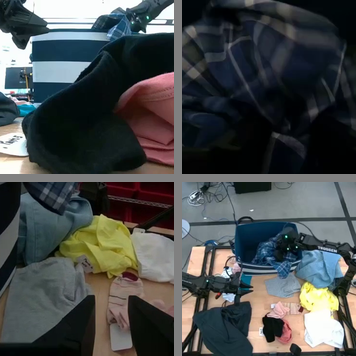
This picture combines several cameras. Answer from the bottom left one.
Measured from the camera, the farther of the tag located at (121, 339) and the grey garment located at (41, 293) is the grey garment.
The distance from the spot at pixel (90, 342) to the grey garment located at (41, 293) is 32.8 centimetres.
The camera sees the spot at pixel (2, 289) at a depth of 35.0 centimetres.
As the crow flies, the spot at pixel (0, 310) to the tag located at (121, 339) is 22.4 centimetres.
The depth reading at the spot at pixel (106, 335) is 33.1 centimetres.
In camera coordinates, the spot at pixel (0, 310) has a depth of 35.0 centimetres.
